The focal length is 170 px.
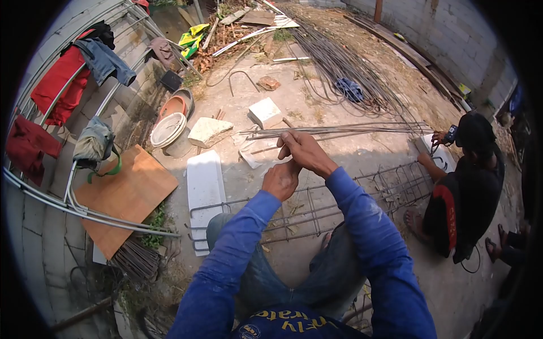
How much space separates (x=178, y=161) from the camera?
1.090 m

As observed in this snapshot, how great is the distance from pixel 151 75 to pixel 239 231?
1.729 metres

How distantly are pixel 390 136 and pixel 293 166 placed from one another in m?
0.995

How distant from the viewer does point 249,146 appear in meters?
1.073

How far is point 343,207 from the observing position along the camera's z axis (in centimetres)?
32.9

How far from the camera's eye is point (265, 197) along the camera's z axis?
1.329 ft

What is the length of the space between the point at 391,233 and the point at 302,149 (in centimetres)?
25.0

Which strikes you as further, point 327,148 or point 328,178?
point 327,148

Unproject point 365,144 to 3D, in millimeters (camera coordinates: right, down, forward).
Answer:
(615, -227, 985)

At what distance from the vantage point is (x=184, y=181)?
1025mm

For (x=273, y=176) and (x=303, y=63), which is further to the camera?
(x=303, y=63)

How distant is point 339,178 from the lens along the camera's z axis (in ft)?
1.057

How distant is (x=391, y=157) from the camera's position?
3.031 ft

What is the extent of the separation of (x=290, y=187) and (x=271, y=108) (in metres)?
0.831

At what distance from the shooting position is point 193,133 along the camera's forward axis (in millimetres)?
1066

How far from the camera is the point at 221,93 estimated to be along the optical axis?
4.459 ft

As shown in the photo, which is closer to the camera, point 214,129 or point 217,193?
point 217,193

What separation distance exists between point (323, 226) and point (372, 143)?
0.642 meters

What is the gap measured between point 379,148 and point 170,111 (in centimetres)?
171.2

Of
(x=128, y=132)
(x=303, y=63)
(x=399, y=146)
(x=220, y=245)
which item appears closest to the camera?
(x=220, y=245)

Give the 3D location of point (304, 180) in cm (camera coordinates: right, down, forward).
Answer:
(18.8, 0.9, 93.6)

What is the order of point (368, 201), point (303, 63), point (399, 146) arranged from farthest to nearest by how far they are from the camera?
1. point (303, 63)
2. point (399, 146)
3. point (368, 201)

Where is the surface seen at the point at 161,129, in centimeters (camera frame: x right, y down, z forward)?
(-75.8, -35.1, 101.0)
